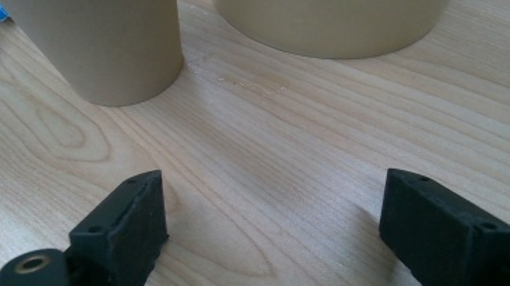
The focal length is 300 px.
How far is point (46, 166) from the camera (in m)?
0.12
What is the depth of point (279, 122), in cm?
12.7
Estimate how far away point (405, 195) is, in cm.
7.9
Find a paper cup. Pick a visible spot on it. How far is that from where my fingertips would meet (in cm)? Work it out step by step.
Where the fingertips would meet: pixel (270, 183), depth ≈ 11.2 cm
Paper cup: pixel (336, 29), depth ≈ 13.2 cm
Forward = object depth - fingertip depth = 13.2 - 11.2 = 2.0 cm
Right of the fingertips ≈ 3.1 cm
Down from the fingertips ≈ -6.6 cm
Total distance = sqrt(forward^2 + right^2 + down^2) = sqrt(2.0^2 + 3.1^2 + (-6.6)^2) = 7.6 cm
